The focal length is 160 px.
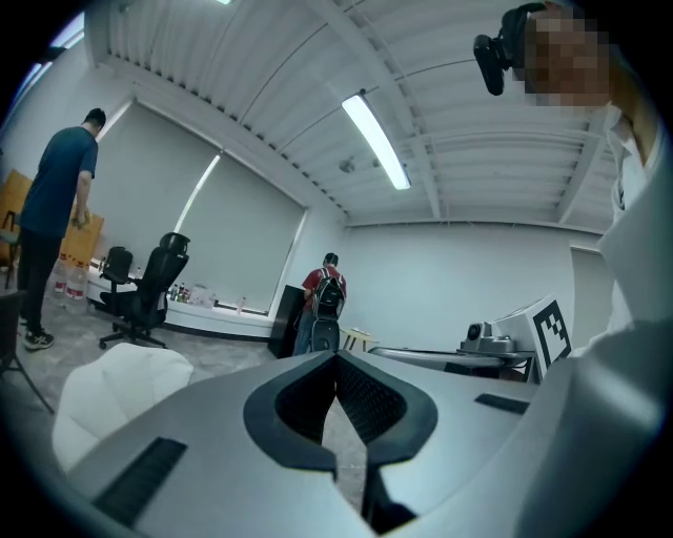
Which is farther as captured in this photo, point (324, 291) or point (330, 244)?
point (330, 244)

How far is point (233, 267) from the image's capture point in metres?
2.15

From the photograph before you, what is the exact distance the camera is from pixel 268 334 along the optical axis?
242.1cm

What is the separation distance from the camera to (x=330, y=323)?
5.270ft

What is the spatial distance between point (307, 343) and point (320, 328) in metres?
0.22

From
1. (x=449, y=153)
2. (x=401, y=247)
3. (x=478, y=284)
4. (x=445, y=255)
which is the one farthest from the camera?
(x=401, y=247)

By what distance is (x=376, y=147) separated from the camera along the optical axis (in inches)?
50.40

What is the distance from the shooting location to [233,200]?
2.04m

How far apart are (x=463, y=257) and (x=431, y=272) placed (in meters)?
0.52

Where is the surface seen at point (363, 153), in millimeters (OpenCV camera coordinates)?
(369, -1514, 1786)

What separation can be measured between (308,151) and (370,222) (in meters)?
1.74

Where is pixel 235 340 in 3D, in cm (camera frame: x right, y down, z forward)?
(-147.0, 105.4, 199.5)

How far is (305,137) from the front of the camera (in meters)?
1.74

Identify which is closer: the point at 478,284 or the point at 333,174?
the point at 478,284

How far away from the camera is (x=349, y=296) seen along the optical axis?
2961mm

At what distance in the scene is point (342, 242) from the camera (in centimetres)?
354.7

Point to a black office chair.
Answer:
(146,294)

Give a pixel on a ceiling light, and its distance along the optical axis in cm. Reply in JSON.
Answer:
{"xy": [375, 142], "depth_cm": 122.8}

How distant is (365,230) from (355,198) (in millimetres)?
752
